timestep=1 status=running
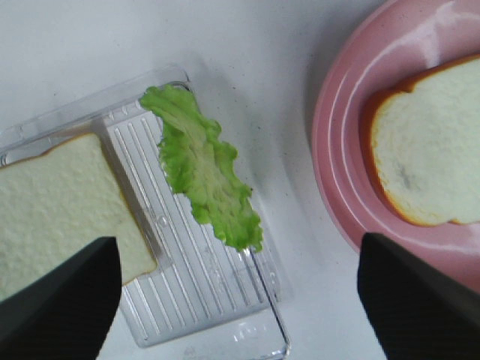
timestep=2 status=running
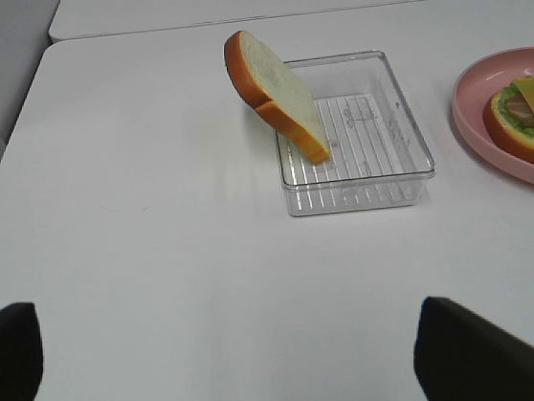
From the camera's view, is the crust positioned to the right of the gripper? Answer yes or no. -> Yes
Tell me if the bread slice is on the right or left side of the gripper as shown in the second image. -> Right
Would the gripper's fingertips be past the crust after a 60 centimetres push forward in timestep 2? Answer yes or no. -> Yes
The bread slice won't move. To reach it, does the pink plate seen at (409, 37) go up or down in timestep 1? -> Down
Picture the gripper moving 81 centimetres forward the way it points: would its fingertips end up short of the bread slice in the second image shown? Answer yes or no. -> No
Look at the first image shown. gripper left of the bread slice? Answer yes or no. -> Yes
